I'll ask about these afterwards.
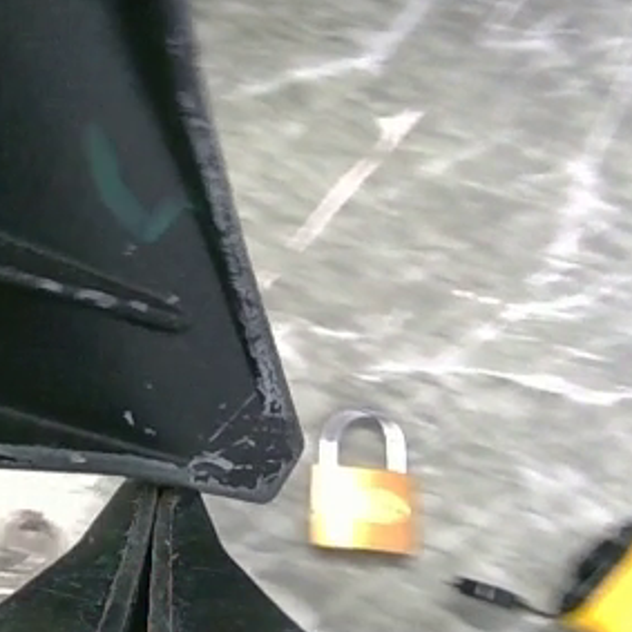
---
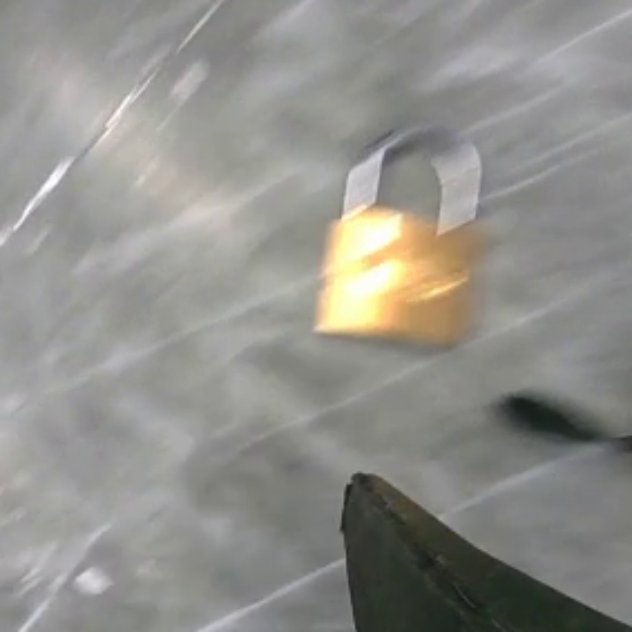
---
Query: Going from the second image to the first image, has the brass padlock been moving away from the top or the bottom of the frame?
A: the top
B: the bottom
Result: A
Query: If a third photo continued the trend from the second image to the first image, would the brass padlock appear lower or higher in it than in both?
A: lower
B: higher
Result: A
